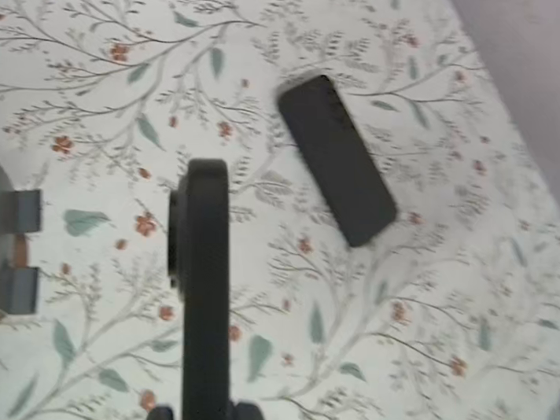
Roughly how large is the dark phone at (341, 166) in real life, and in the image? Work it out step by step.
True size ≈ 14.5 cm
Edges: (299, 84), (376, 233)
Apparent size = √((376 − 299)² + (233 − 84)²) = 168 px
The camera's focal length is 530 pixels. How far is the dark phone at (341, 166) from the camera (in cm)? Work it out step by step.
Depth = focal length × true size / apparent size = 530 × 14.5 / 168 = 45.7 cm
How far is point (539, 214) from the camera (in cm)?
60.7
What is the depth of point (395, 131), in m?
0.544
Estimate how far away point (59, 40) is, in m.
0.409
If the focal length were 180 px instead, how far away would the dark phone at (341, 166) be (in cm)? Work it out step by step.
Depth = focal length × true size / apparent size = 180 × 14.5 / 168 = 15.5 cm
